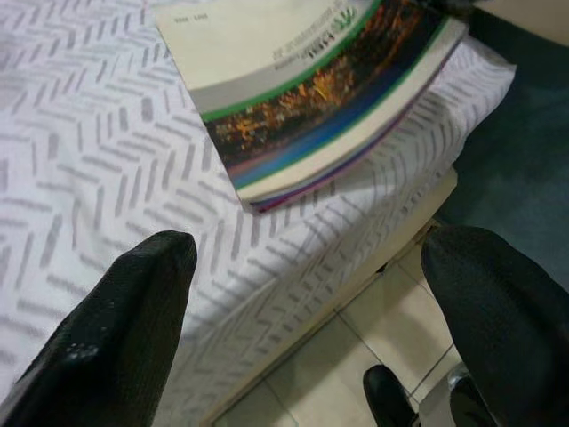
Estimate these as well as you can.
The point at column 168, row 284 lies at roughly 8.1 centimeters from the camera.
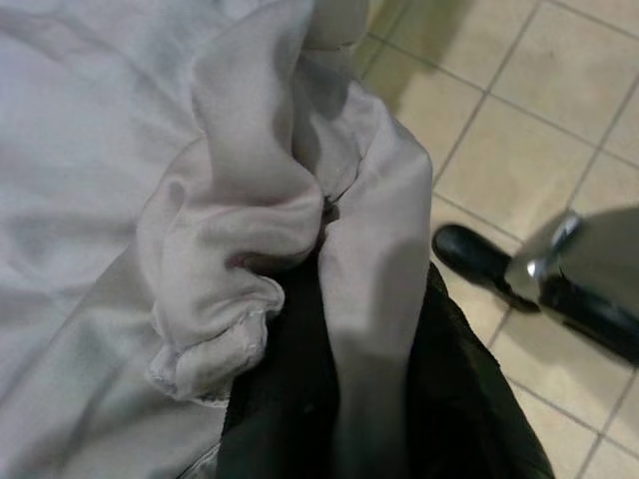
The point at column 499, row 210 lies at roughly 64.1 centimeters from the camera.
